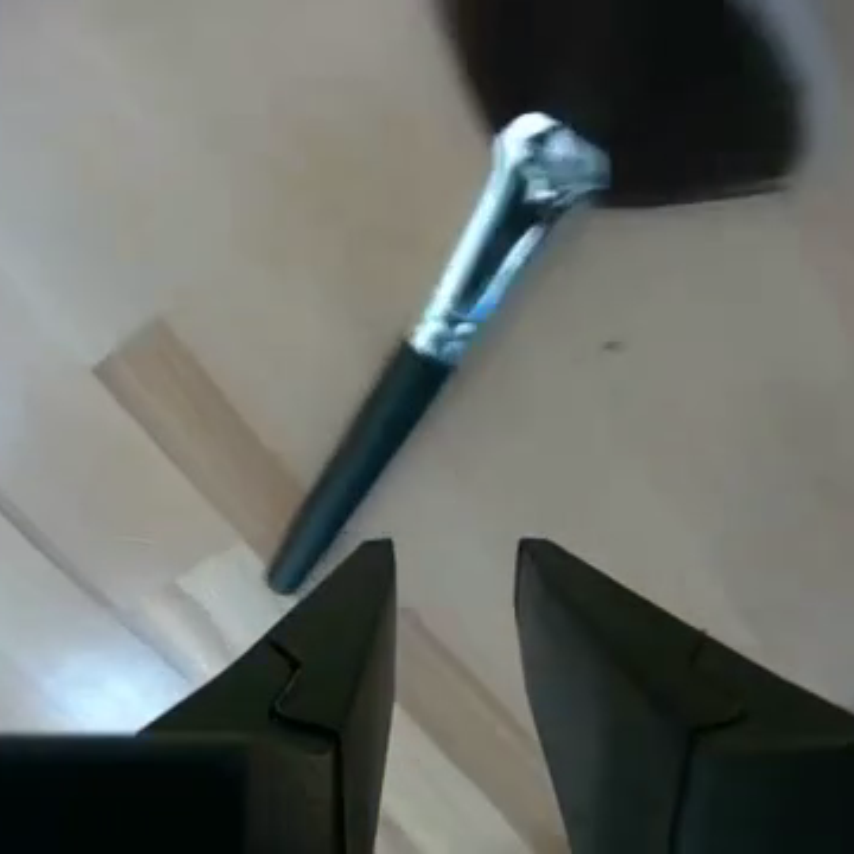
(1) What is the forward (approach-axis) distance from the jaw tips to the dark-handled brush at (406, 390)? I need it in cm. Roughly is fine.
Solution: 6 centimetres
